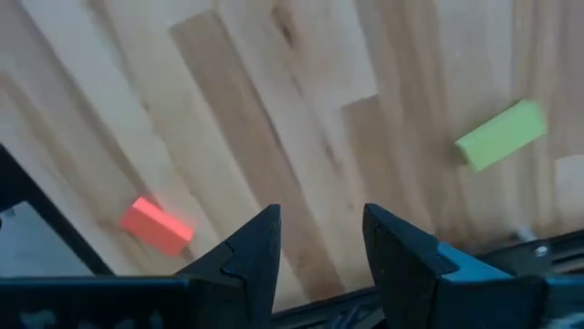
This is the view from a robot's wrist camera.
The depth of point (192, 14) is 21.2 centimeters.
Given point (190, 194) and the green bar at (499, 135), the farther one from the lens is point (190, 194).
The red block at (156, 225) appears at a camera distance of 27.2 centimeters.
